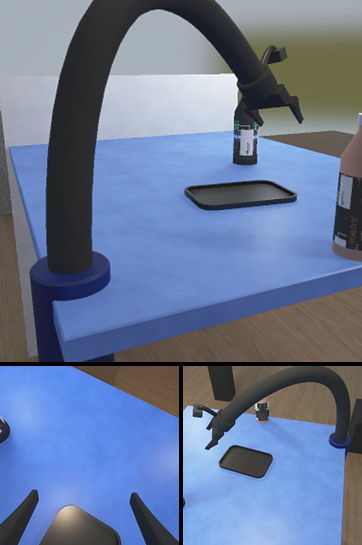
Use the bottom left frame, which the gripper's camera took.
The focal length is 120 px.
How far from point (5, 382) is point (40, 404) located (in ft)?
0.319

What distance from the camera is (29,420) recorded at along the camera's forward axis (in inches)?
10.21

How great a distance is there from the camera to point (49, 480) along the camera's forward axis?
0.756ft

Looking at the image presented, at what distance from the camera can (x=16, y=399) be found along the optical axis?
26.9cm

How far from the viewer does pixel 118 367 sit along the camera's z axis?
1.135 meters

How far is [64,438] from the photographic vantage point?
26.2 centimetres

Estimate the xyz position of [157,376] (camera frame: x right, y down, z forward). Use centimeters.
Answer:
(89.1, -103.5, 158.9)

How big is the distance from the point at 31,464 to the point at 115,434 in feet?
0.664

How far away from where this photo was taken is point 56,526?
8.16 inches

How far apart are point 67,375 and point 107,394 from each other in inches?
4.76

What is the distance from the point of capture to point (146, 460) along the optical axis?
28.7 cm

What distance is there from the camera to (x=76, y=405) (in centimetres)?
29.5

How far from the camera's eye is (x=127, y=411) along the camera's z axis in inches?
12.68

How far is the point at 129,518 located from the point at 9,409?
1.127 ft

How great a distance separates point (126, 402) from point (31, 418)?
0.249 meters

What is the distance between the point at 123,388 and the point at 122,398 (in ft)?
4.199

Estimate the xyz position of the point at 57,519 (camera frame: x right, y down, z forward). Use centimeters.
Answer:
(-5.7, 11.5, 21.1)

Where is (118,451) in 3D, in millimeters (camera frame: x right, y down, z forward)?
(68, -8, 280)
